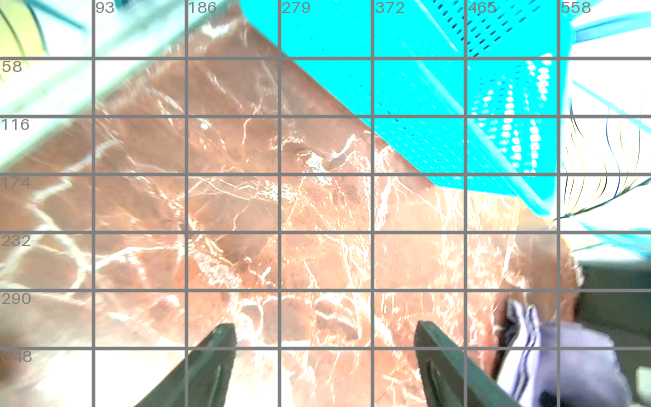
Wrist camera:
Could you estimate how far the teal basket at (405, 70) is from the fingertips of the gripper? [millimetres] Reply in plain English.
Approximately 149 millimeters.
